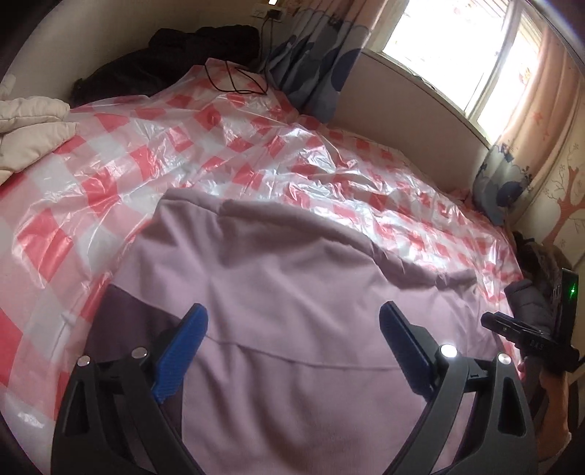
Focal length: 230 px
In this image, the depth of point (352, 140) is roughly 30 inches.
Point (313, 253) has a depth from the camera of 9 inches.
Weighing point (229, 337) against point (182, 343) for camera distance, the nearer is point (182, 343).
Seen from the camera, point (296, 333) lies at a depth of 7 inches.
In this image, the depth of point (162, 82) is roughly 14 inches.
